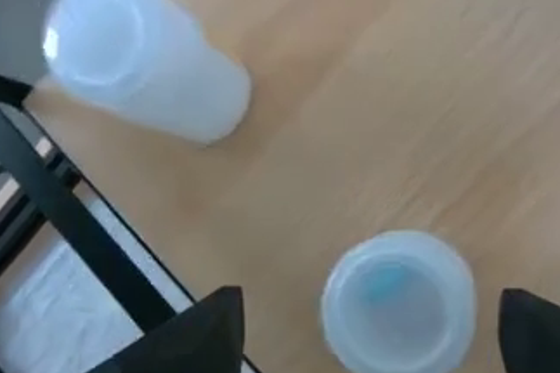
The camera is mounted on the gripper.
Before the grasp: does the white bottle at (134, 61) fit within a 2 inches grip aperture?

yes

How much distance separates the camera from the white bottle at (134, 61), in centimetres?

Close to 12.9 centimetres.

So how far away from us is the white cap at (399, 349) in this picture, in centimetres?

12.4 centimetres.

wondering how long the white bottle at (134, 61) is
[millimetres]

Maybe 64 millimetres.

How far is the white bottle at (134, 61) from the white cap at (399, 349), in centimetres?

They're about 8.9 centimetres apart.

